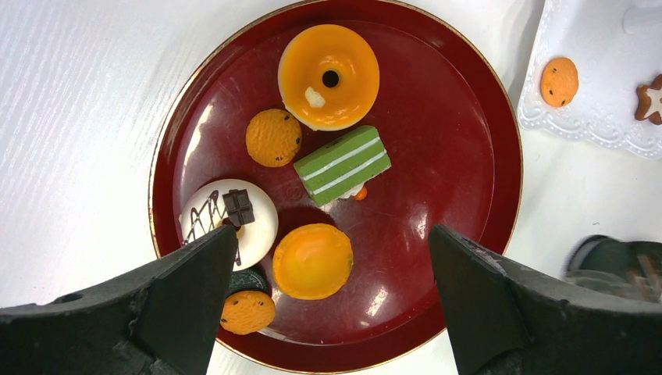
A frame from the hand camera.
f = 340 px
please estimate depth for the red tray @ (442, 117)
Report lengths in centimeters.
Looks like 28.8 cm.
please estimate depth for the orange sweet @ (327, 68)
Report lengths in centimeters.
Looks like 22.4 cm.
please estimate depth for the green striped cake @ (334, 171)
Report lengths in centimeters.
Looks like 24.4 cm.
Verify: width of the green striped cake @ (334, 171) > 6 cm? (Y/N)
N
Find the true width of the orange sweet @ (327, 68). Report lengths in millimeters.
Just about 69 mm.
